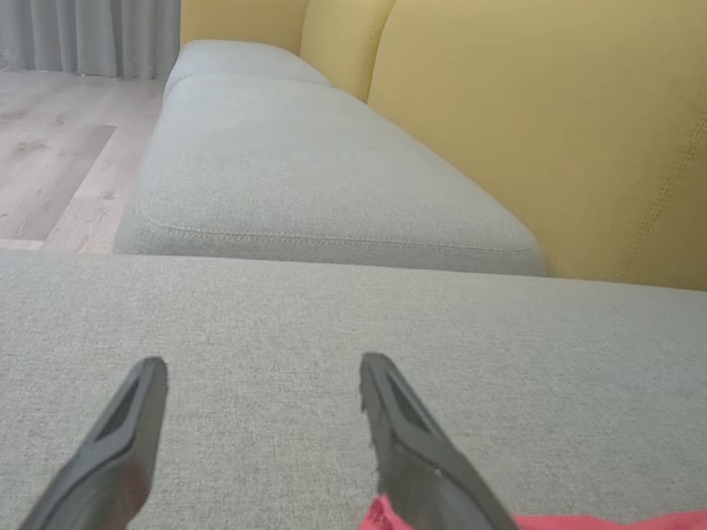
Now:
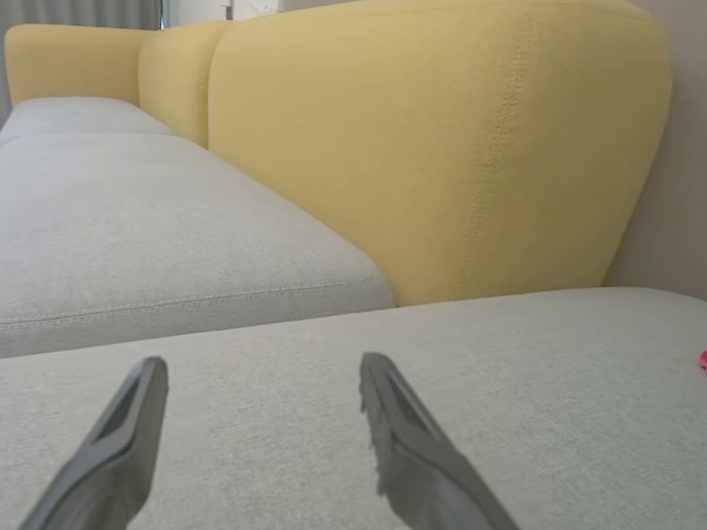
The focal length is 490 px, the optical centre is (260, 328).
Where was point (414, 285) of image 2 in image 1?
[570, 265]
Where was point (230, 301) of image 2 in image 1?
[390, 246]
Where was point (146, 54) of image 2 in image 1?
[316, 4]
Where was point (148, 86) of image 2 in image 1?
[312, 36]
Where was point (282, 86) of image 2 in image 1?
[464, 48]
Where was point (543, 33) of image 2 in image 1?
out of view
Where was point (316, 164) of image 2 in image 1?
[487, 131]
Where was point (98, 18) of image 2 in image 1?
out of view
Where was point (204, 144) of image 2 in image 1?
[364, 99]
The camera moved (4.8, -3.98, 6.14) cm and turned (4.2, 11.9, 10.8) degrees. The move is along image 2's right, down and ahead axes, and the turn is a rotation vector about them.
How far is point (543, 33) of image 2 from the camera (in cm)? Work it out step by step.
Same point in image 1: out of view, so can't triangulate
Depth ≈ 51.4 cm
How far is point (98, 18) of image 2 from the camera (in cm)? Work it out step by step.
Same point in image 1: out of view, so can't triangulate
Depth ≈ 311.1 cm
